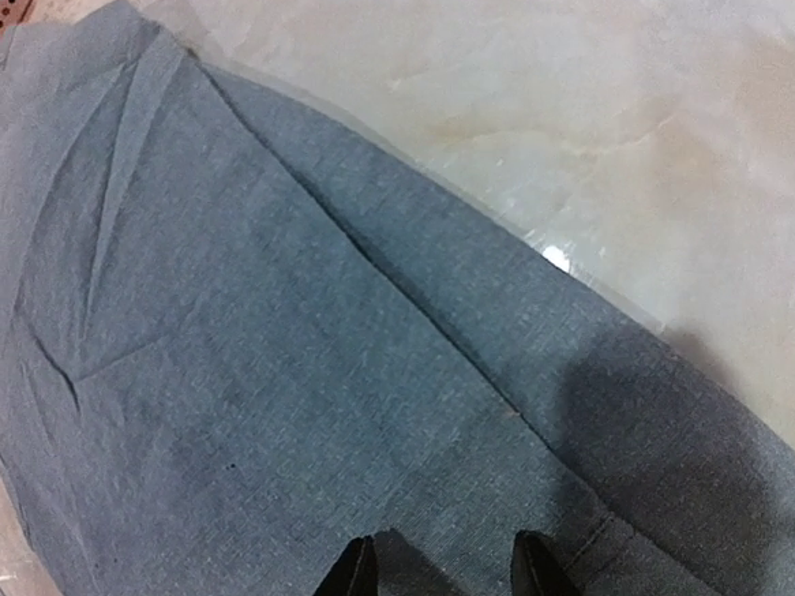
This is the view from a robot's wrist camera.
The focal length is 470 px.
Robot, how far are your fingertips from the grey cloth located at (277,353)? About 2.6 in.
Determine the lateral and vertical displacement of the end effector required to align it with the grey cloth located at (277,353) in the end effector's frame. Left: 1.7 in; up: 1.2 in.
